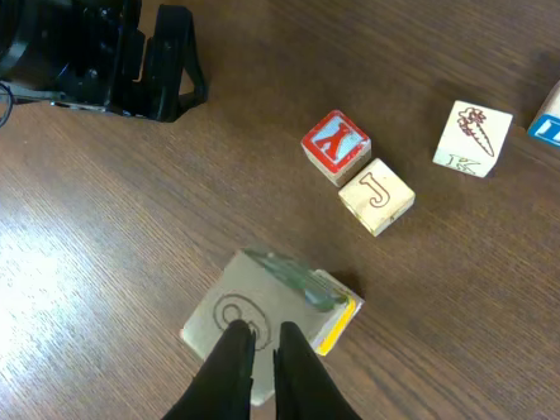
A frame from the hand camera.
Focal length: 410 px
remaining TCP advance to the light-wood block at pixel (375, 196) (meters)	0.135
the light-wood block at pixel (375, 196) horizontal side vs hand	right
